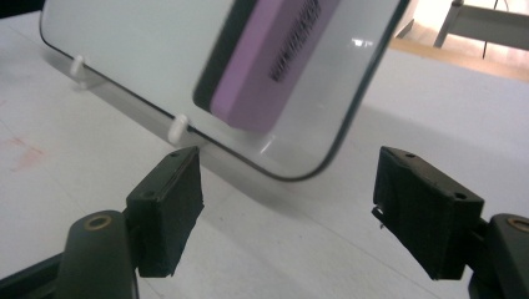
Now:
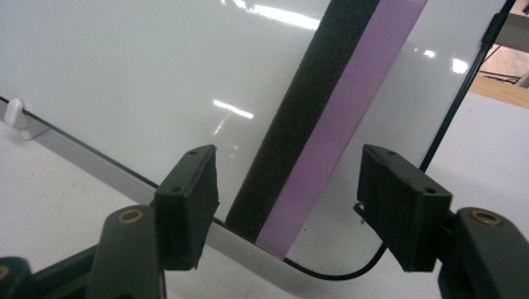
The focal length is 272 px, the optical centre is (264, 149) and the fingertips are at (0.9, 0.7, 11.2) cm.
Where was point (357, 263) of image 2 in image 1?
[311, 165]
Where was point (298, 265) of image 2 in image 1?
[264, 170]
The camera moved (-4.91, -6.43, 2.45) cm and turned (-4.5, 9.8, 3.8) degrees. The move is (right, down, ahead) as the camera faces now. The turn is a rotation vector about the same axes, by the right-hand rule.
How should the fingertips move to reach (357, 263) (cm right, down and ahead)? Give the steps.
In image 1: (311, 165)
Lens distortion: small
With the camera's turn undone = (311, 165) rotated by (4.5, -9.8, -3.8) degrees = (264, 142)
Shift in y = 142 - 263 = -121 px
Pixels from centre = 142 - 149 = -7 px
Depth = (focal length * move down - pixels from centre * move ahead) / shift = (272 * (-6.43) - (-7) * 2.45) / (-121) = (-1748.96 - (-17.15)) / (-121) = -1731.81 / (-121) = 14.3 cm
Right of the camera = (x - centre x) * depth / focal length = (357 - 264) * 14.3 / 272 = 4.9 cm
Down from the camera = (y - centre y) * depth / focal length = (263 - 149) * 14.3 / 272 = 6.0 cm
From the fingertips = (right, down, depth) - fingertips = (4.9, 6.0, 14.3) - (0.9, 0.7, 11.2) = (4.0, 5.3, 3.1) cm
Between the fingers? no
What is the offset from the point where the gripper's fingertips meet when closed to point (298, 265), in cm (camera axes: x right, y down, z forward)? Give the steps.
In image 1: (264, 170)
Lens distortion: small
With the camera's turn undone = (264, 170) rotated by (4.5, -9.8, -3.8) degrees = (218, 150)
Shift in y = 150 - 265 = -115 px
Pixels from centre = 150 - 149 = 1 px
Depth = (focal length * move down - pixels from centre * move ahead) / shift = (272 * (-6.43) - 1 * 2.45) / (-115) = (-1748.96 - 2.45) / (-115) = -1751.41 / (-115) = 15.2 cm
Right of the camera: about 2.0 cm
Down from the camera: about 6.6 cm
From the fingertips = (right, down, depth) - fingertips = (2.0, 6.6, 15.2) - (0.9, 0.7, 11.2) = (1.1, 5.9, 4.0) cm
Between the fingers? no
